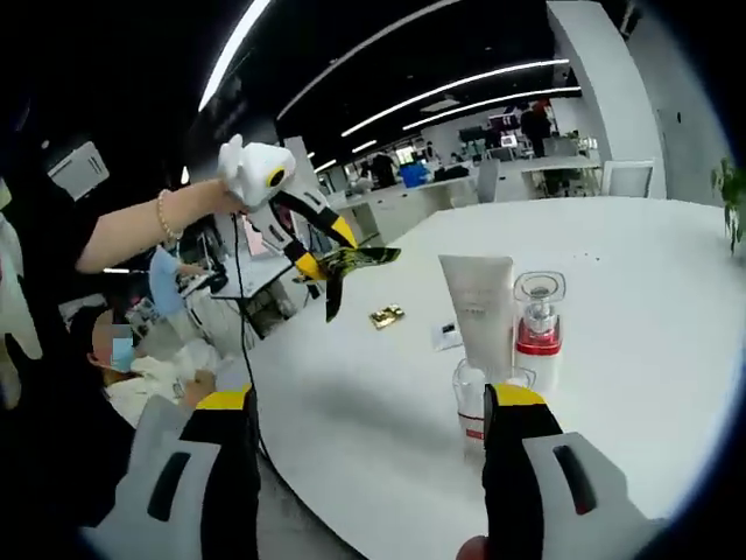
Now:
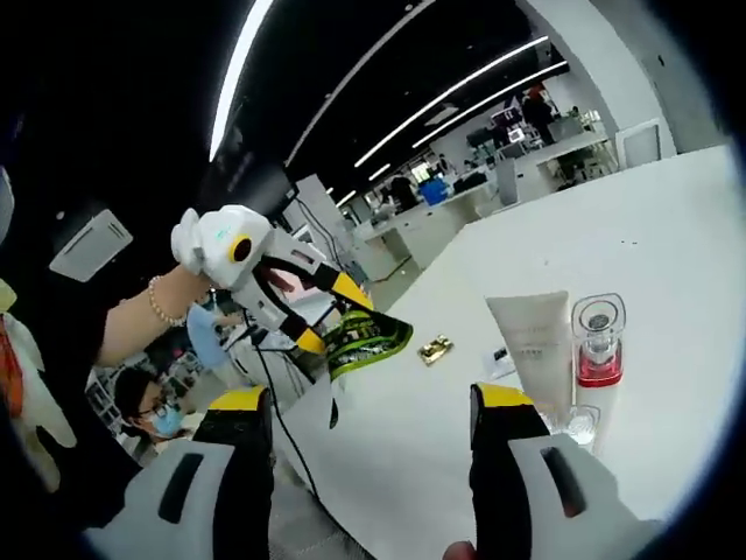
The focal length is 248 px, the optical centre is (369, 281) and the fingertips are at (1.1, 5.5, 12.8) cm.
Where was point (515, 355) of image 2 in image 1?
[460, 314]
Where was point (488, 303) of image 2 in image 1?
[441, 261]
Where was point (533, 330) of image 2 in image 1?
[478, 292]
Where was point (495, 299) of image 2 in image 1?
[447, 256]
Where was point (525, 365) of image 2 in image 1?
[468, 324]
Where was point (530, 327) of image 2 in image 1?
[476, 288]
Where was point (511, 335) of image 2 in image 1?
[458, 294]
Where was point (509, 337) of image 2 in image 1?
[456, 297]
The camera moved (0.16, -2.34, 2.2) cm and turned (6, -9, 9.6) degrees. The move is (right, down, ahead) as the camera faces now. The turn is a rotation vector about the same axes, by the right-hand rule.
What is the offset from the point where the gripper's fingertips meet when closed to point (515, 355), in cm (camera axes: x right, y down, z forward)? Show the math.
Same point in image 1: (460, 314)
Lens distortion: too large to triangulate
Estimated depth: about 15.1 cm
Right of the camera: about 10.6 cm
Down from the camera: about 5.4 cm
Offset = (right, down, depth) - fingertips = (10.6, 5.4, 15.1) - (1.1, 5.5, 12.8) = (9.5, -0.1, 2.3) cm
Between the fingers? no
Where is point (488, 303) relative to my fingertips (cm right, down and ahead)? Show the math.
Same point in image 1: (441, 261)
Lens distortion: too large to triangulate
Estimated depth: about 15.6 cm
Right of the camera: about 8.3 cm
Down from the camera: about 1.6 cm
Offset = (right, down, depth) - fingertips = (8.3, 1.6, 15.6) - (1.1, 5.5, 12.8) = (7.2, -3.9, 2.8) cm
Between the fingers? no
